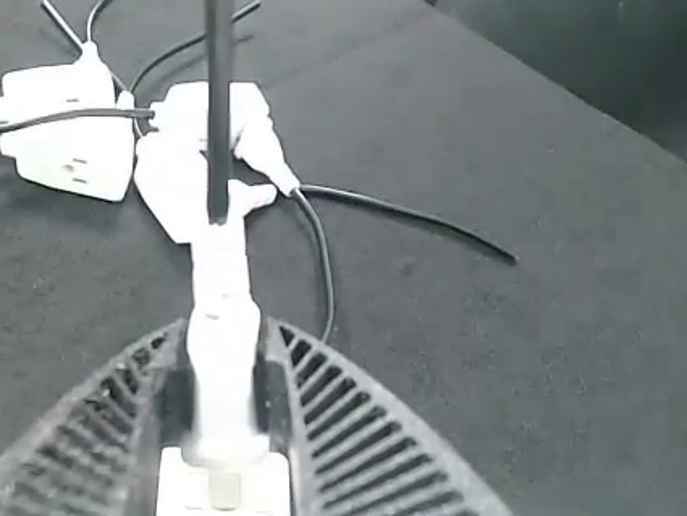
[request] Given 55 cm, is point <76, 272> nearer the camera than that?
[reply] yes
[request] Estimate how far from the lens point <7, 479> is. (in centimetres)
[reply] 8.7 cm
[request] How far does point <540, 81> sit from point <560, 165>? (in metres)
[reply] 0.085 m
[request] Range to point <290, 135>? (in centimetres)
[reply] 39.1 cm
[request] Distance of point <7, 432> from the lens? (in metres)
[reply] 0.247 m
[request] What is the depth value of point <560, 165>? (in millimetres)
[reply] 434 mm
